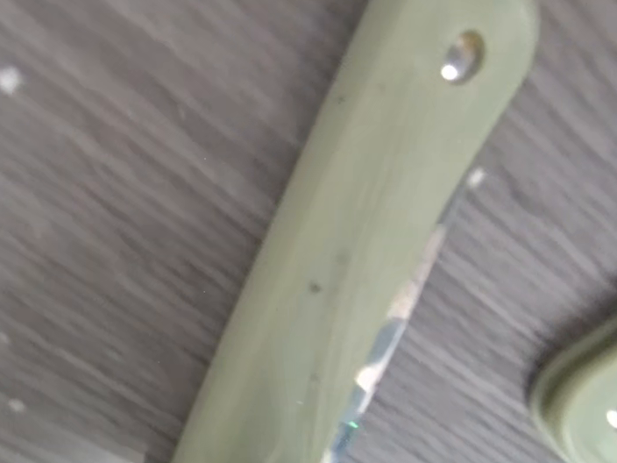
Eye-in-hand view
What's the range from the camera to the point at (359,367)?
About 0.092 m

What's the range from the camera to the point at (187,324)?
About 0.086 m

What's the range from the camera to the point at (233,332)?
About 0.086 m

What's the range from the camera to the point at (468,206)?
About 0.100 m

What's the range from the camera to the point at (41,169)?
About 0.072 m

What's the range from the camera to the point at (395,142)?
About 0.084 m

